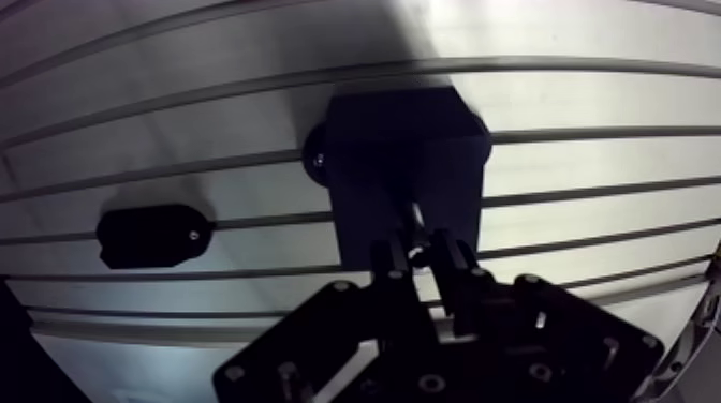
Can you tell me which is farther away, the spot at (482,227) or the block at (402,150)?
The spot at (482,227).
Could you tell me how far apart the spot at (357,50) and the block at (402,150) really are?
Approximately 7.7 centimetres.
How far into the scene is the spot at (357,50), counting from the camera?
Approximately 22.3 centimetres.
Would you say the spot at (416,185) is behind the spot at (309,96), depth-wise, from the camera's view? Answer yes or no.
No.
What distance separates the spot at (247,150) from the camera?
Approximately 26.0 centimetres.
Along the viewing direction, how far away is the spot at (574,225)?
Approximately 28.8 centimetres.
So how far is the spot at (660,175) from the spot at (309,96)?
Approximately 27.8 centimetres.
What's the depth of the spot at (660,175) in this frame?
Approximately 25.9 centimetres.
